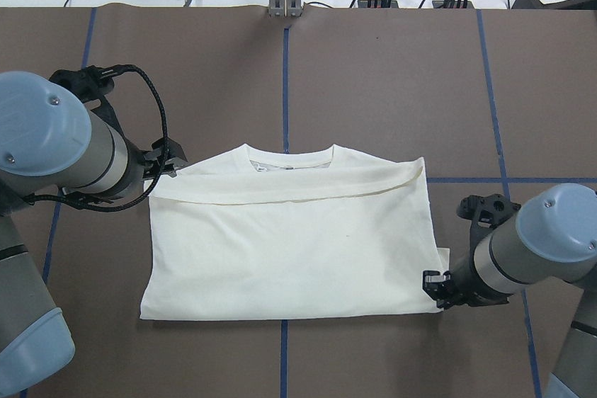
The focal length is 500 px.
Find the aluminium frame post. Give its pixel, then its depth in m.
(285, 1), 0.992 m
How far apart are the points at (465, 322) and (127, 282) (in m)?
0.564
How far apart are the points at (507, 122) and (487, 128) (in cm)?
4.1
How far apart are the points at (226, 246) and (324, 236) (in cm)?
16.8
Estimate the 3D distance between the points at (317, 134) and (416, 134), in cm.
18.8
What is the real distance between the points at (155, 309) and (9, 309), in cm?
39.2
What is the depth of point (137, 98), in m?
0.956
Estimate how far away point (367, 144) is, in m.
0.927
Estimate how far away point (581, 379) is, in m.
0.504
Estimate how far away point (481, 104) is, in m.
0.967
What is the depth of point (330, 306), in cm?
79.3
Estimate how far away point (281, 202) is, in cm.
86.8
